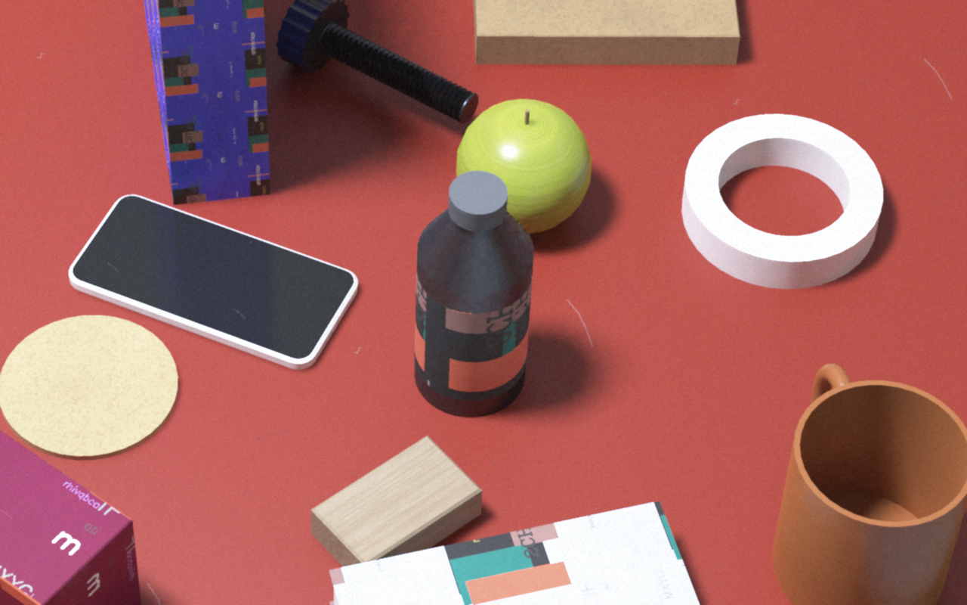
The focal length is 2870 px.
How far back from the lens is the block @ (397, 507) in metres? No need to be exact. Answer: 1.5 m
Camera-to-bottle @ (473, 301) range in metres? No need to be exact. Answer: 1.5 m
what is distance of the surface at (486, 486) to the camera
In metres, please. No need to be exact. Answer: 1.5 m
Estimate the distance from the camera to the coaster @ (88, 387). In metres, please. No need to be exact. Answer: 1.6 m
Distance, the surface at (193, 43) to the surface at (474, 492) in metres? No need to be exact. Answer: 0.3 m
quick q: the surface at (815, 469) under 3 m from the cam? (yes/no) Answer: yes
